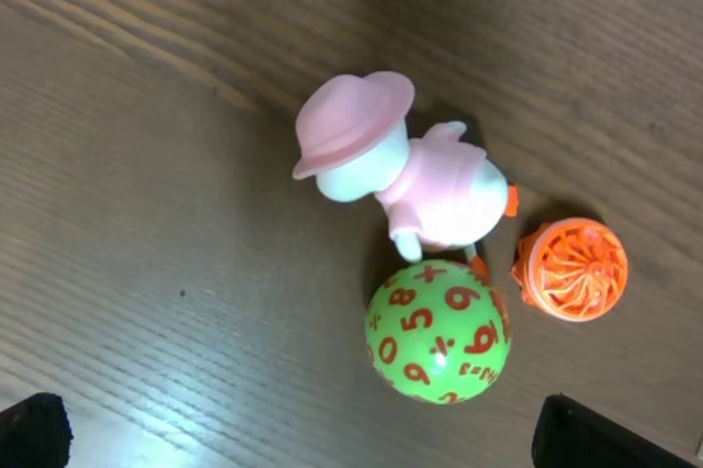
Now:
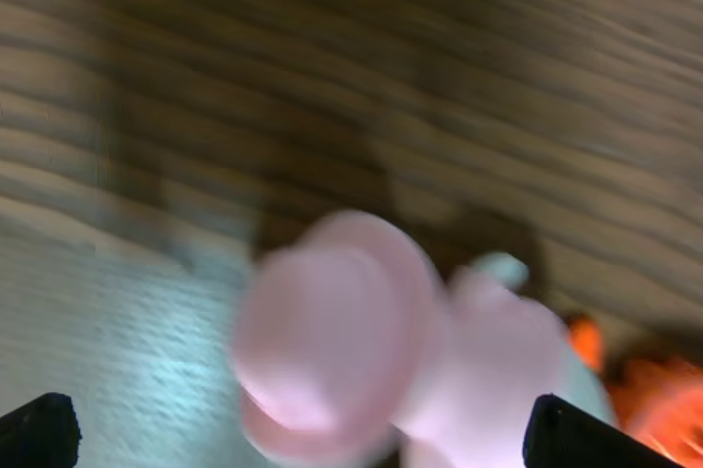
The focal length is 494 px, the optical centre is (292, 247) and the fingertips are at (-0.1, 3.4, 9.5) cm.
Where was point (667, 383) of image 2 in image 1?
[554, 221]
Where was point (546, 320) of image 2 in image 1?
[476, 150]
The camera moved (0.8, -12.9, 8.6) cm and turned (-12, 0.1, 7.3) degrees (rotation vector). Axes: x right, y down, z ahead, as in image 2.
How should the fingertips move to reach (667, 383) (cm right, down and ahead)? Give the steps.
Match in image 1: (554, 221)
Lens distortion: small
With the camera's turn undone = (554, 221) rotated by (12, -0.1, -7.3) degrees = (551, 80)
Parallax in y = 80 − 383 = -303 px
Pixels from centre = 80 − 247 = -167 px
Depth = (focal length × move down − pixels from centre × move ahead) ÷ parallax = (494 × (-12.9) − (-167) × 8.6) ÷ (-303) = (-6372.6 − (-1436.2)) ÷ (-303) = -4936.4 ÷ (-303) = 16.3 cm
Right of the camera ≈ 12.6 cm
Down from the camera ≈ 4.6 cm
Offset = (right, down, depth) − fingertips = (12.6, 4.6, 16.3) − (-0.1, 3.4, 9.5) = (12.7, 1.2, 6.8) cm
Would the fingertips close on that exact spot? no
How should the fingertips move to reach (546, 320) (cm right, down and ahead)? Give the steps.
Match in image 1: (476, 150)
Lens distortion: small
With the camera's turn undone = (476, 150) rotated by (12, -0.1, -7.3) degrees = (467, 12)
Parallax in y = 12 − 320 = -308 px
Pixels from centre = 12 − 247 = -235 px
Depth = (focal length × move down − pixels from centre × move ahead) ÷ parallax = (494 × (-12.9) − (-235) × 8.6) ÷ (-308) = (-6372.6 − (-2021)) ÷ (-308) = -4351.6 ÷ (-308) = 14.1 cm
Right of the camera = (x − centre x) × depth ÷ focal length = (546 − 292) × 14.1 ÷ 494 = 7.2 cm
Down from the camera = (y − centre y) × depth ÷ focal length = (320 − 247) × 14.1 ÷ 494 = 2.1 cm
Offset = (right, down, depth) − fingertips = (7.2, 2.1, 14.1) − (-0.1, 3.4, 9.5) = (7.3, -1.3, 4.6) cm
Would the fingertips close on that exact spot? no
